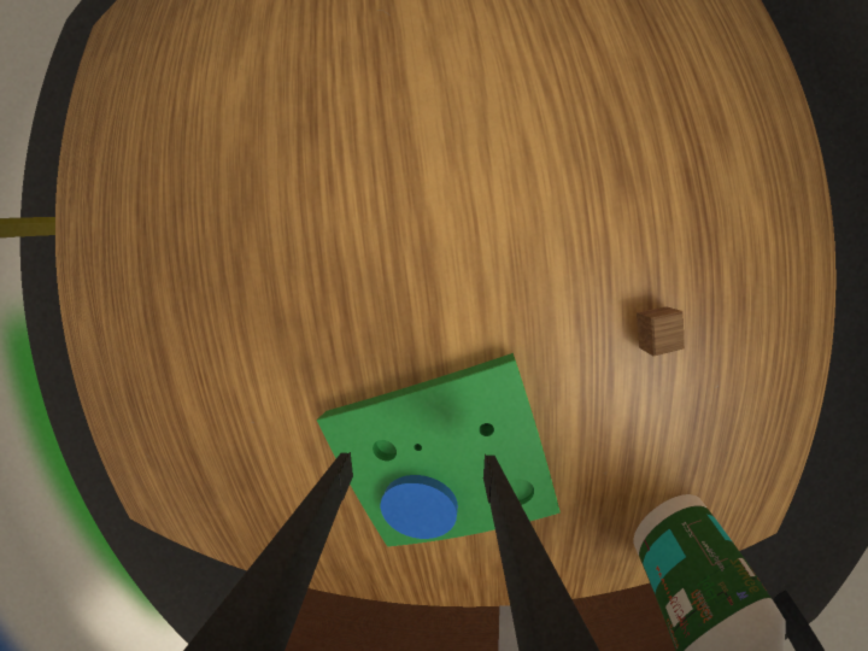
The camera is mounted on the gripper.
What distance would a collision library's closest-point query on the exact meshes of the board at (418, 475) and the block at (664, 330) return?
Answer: about 7 cm
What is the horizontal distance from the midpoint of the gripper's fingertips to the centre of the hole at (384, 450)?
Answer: about 3 cm
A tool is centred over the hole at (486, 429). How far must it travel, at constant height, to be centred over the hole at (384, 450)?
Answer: about 6 cm
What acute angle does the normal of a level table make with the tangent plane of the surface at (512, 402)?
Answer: about 90°
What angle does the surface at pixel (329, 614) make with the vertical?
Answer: about 0°
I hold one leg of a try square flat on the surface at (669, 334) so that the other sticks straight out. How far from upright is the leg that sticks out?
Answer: about 0°
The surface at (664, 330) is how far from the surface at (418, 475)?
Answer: about 16 cm
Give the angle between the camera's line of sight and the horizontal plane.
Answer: about 77°
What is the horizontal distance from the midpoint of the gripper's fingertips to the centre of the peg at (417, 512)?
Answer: about 5 cm
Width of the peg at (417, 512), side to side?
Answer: about 5 cm
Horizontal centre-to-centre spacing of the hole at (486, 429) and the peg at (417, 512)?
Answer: about 7 cm
